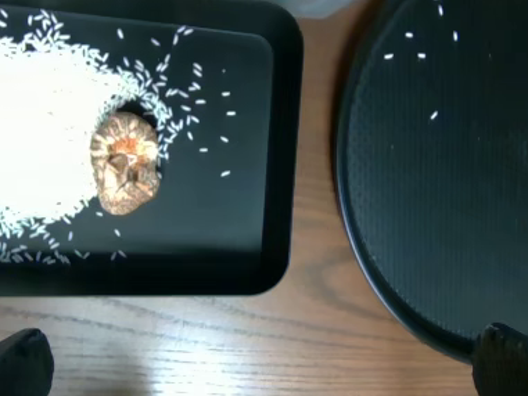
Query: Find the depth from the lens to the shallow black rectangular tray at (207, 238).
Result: 0.323 m
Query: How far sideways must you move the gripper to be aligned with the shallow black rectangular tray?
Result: 0.041 m left
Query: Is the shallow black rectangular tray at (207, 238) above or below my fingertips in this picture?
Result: above
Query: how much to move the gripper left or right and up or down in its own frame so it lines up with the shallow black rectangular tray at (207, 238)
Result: 0.041 m left / 0.100 m down
